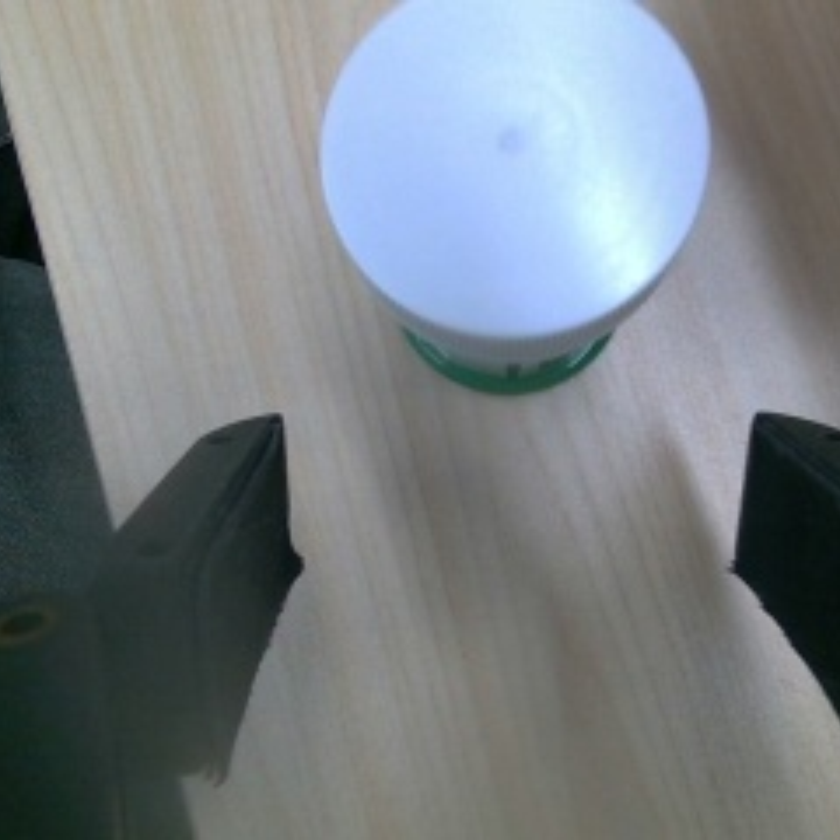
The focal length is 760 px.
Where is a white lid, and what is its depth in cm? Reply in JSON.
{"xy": [516, 148], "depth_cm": 7.3}
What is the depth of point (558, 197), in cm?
7.2
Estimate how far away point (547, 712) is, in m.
0.126
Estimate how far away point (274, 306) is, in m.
0.136
